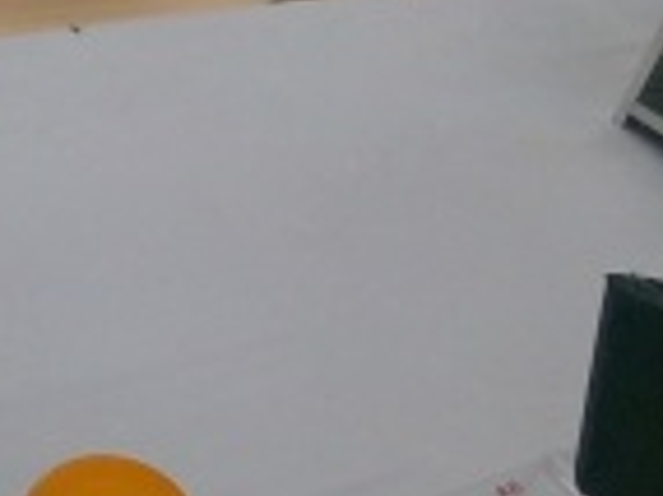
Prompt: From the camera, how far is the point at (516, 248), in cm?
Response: Approx. 39.0 centimetres

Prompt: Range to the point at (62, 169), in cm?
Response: Approx. 35.5 centimetres

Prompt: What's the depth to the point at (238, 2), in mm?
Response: Approx. 537 millimetres

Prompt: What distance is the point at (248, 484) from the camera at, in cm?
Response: Approx. 27.1 centimetres

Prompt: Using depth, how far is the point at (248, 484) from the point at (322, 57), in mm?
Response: Approx. 247 millimetres

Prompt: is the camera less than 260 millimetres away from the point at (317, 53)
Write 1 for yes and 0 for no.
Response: 0

